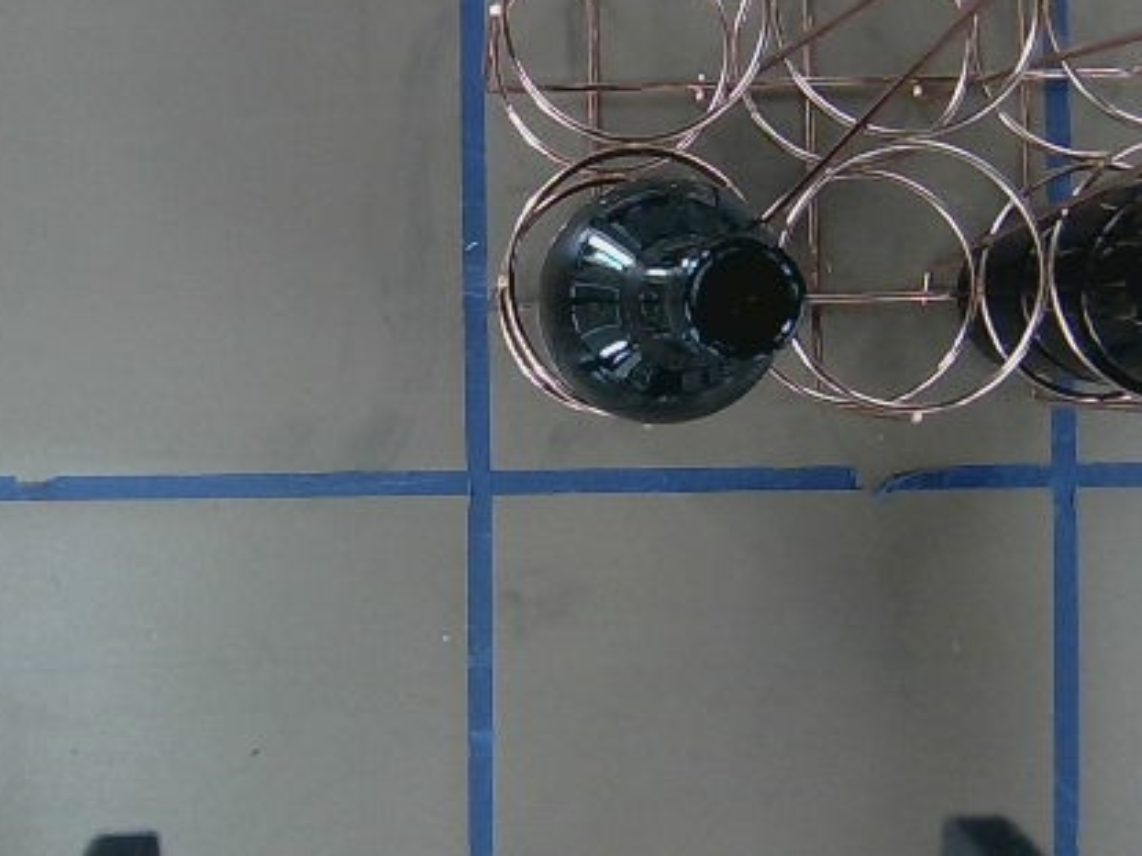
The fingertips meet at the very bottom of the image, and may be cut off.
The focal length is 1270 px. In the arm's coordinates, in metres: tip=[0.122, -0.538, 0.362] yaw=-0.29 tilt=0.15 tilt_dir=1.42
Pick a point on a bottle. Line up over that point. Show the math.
Bottle: at (672, 298)
Spot straight below the gripper: (502, 573)
Gap right in the image ≈ 0.035 m
Gap up in the image ≈ 0.082 m
Image right, in the arm's axes = (cos(yaw), sin(yaw)) = (cos(-0.29), sin(-0.29)) = (0.958, -0.286)
Image up, in the arm's axes = (-sin(yaw), cos(yaw)) = (0.286, 0.958)
Move = gap right * image right + gap up * image up = 0.035 * (0.958, -0.286) + 0.082 * (0.286, 0.958) = (0.057, 0.069) m
Goal = tip + move = (0.122, -0.538) + (0.057, 0.069) = (0.179, -0.469) m
Length of the move = sqrt(0.057^2 + 0.069^2) = 0.089 m
Lined up before the move (within 0.02 m)? 0.089 >= 0.02, so no
